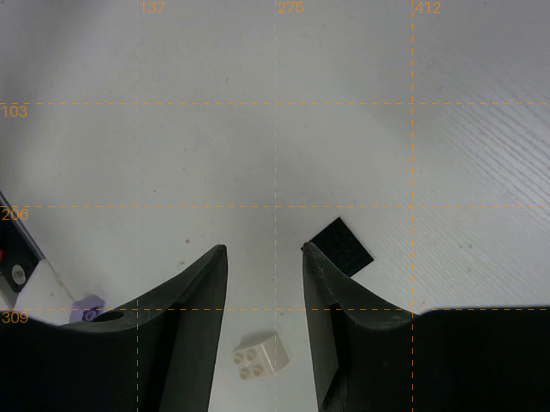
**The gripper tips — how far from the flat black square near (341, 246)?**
16.7 centimetres

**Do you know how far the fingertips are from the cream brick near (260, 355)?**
21.8 centimetres

